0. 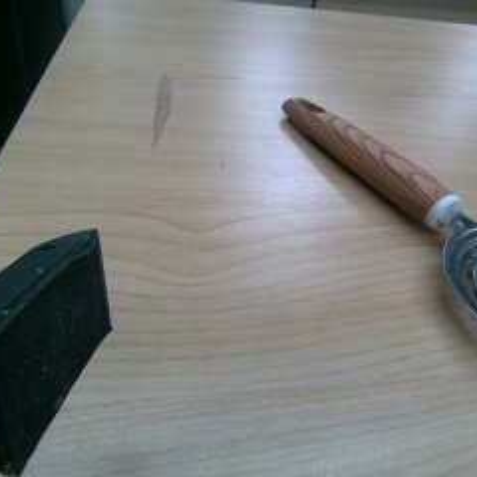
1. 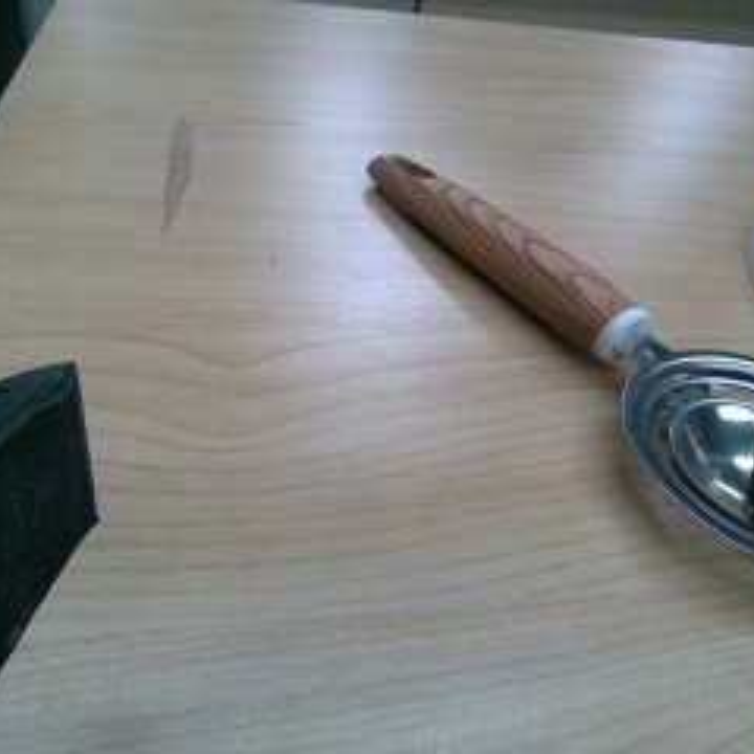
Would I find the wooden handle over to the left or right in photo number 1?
right
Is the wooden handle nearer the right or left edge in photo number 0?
right
